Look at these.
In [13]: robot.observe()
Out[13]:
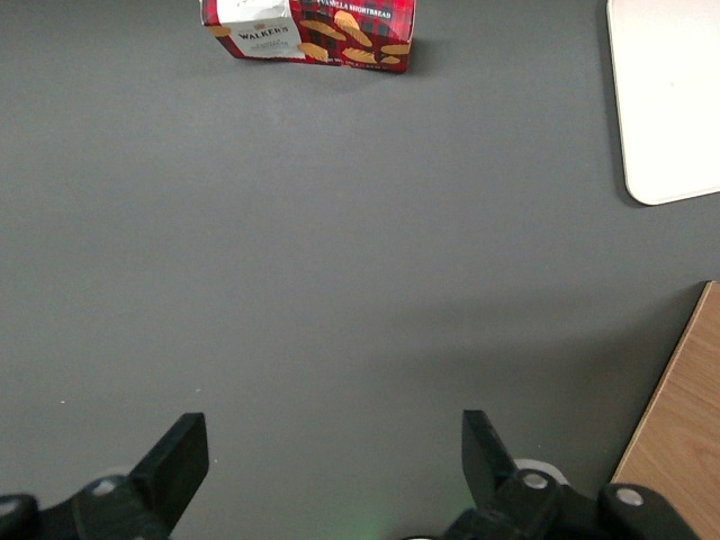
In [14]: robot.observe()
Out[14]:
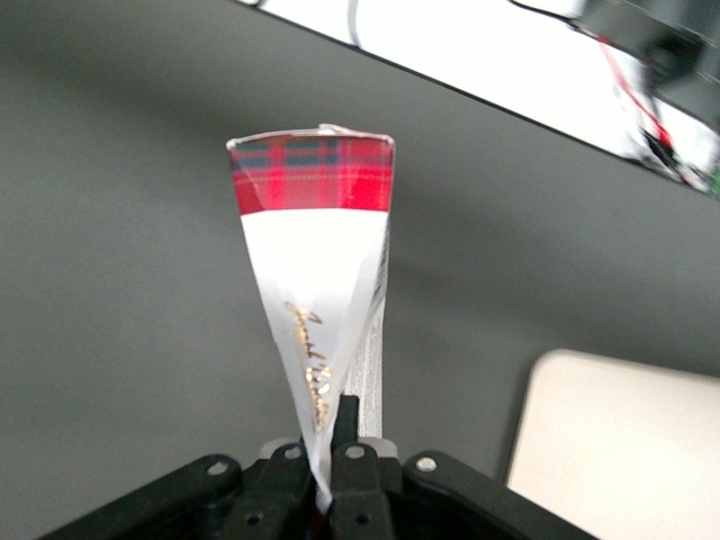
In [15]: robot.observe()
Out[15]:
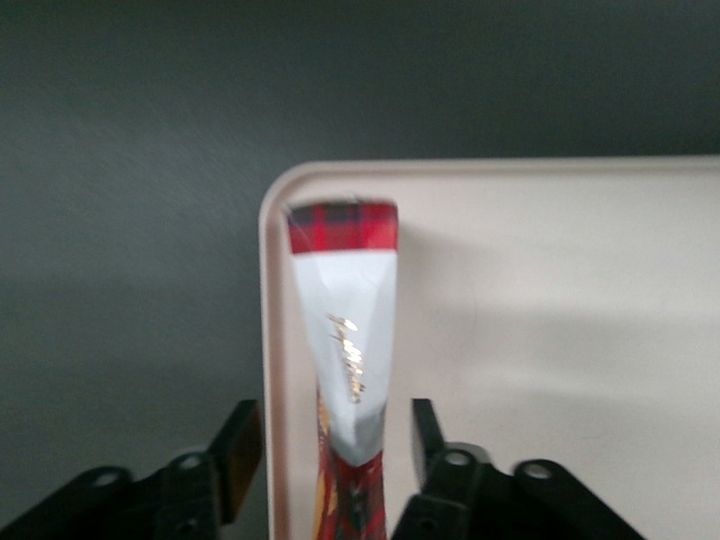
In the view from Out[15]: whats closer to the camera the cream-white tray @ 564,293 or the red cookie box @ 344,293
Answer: For the cream-white tray @ 564,293 versus the red cookie box @ 344,293, closer to the camera is the red cookie box.
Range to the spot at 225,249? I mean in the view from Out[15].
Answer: Relative to the camera, the spot at 225,249 sits at a depth of 26.1 centimetres.
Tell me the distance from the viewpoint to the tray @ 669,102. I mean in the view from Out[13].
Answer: The z-distance from the camera to the tray @ 669,102 is 51.2 centimetres.
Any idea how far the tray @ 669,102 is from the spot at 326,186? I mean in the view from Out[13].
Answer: Going straight from the tray @ 669,102 to the spot at 326,186 covers 42.1 centimetres.
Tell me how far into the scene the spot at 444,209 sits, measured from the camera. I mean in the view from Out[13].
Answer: Looking through the camera, the spot at 444,209 is about 55.3 centimetres away.
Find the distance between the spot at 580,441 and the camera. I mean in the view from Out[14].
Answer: Along the camera's viewing axis, the spot at 580,441 is 47.8 centimetres out.
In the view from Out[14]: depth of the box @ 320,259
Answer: The distance from the camera to the box @ 320,259 is 11.5 centimetres.
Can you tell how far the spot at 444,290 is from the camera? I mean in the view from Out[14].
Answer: Seen from the camera, the spot at 444,290 lies at a depth of 45.2 centimetres.
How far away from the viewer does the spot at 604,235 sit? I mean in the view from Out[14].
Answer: Judging by eye, the spot at 604,235 is 47.7 centimetres from the camera.
